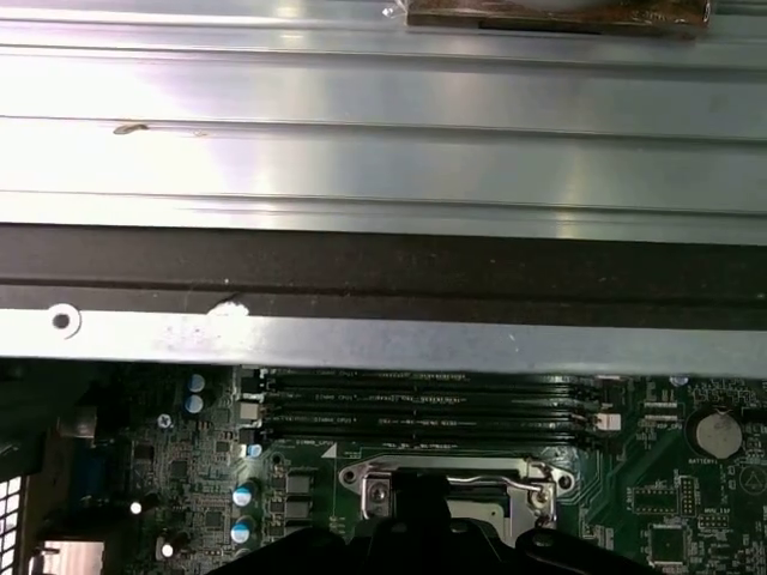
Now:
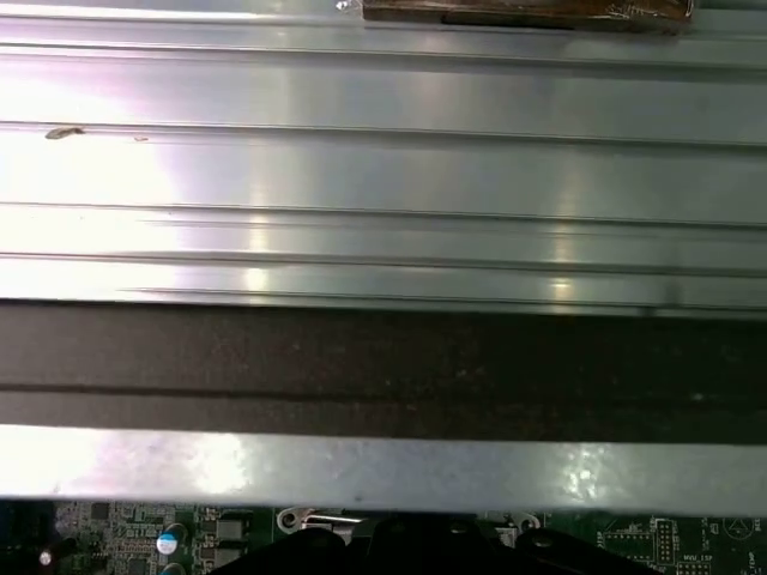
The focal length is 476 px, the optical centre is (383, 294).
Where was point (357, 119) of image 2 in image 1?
[401, 116]
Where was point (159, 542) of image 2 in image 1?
[236, 495]
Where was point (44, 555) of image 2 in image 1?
[135, 505]
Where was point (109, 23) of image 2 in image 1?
[172, 28]
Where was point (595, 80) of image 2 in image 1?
[618, 81]
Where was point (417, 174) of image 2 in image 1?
[456, 166]
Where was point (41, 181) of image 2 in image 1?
[109, 173]
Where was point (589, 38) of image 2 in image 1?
[613, 42]
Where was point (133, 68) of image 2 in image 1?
[194, 69]
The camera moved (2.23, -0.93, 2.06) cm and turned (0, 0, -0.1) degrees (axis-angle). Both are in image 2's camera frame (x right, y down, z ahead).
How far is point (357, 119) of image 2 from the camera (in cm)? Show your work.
In image 1: (401, 116)
Lens distortion: small
With the camera's turn undone = (401, 116) rotated by (0, 0, 0.1) degrees = (401, 116)
Disparity in x = 401 - 357 = 44 px
Pixels from centre = 401 - 383 = 18 px
Depth = (focal length * move right - pixels from centre * move ahead) / disparity = (476 * 2.23 - 18 * 2.06) / 44 = (1061.48 - 37.08) / 44 = 1024.4 / 44 = 23.3 cm
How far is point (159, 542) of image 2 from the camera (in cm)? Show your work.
In image 1: (236, 495)
Lens distortion: small
With the camera's turn undone = (236, 495) rotated by (0, 0, 0.1) degrees = (236, 495)
Disparity in x = 236 - 159 = 77 px
Pixels from centre = 236 - 383 = -147 px
Depth = (focal length * move right - pixels from centre * move ahead) / disparity = (476 * 2.23 - (-147) * 2.06) / 77 = (1061.48 - (-302.82)) / 77 = 1364.3 / 77 = 17.7 cm
